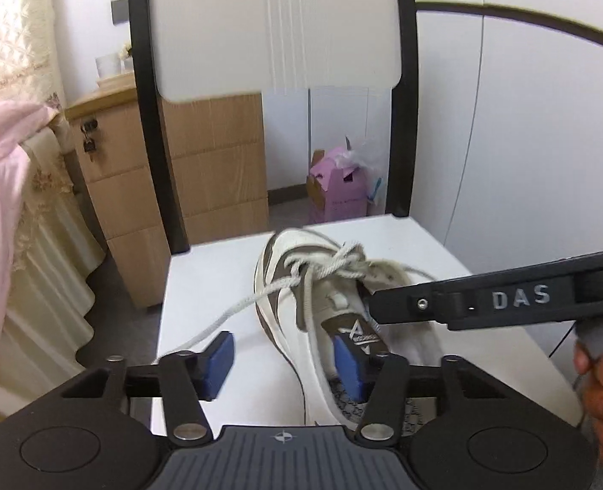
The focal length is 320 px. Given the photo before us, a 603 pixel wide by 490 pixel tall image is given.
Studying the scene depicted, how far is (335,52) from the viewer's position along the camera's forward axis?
12.91 inches

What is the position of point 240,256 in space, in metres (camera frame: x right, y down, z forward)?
(-0.073, 0.014, 0.379)

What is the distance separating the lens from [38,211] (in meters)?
0.476

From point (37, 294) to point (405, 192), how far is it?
2.079ft

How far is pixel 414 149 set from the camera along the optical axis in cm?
40.8

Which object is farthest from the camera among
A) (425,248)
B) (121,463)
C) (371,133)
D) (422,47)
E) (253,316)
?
(371,133)

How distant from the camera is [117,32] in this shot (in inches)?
27.46

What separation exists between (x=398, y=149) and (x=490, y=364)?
29.8 centimetres

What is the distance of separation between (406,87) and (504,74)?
0.794 ft

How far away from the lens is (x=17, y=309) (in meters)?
0.323

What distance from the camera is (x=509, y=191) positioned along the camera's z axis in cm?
48.7

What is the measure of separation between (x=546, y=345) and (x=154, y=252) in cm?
86.8

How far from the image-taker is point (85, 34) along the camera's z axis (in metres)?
0.649

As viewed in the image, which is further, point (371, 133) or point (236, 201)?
point (371, 133)

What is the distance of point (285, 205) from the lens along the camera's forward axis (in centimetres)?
130.4

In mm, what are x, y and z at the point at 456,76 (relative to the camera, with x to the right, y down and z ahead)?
(311, -336, 515)

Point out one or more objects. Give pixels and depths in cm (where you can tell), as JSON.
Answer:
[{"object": "shoe", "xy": [330, 315]}, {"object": "white chair seat", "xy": [211, 285], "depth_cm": 33.6}, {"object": "strand", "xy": [223, 319]}, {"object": "pink box", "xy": [338, 192], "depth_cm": 87.0}]

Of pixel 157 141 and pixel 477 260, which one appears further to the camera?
pixel 477 260
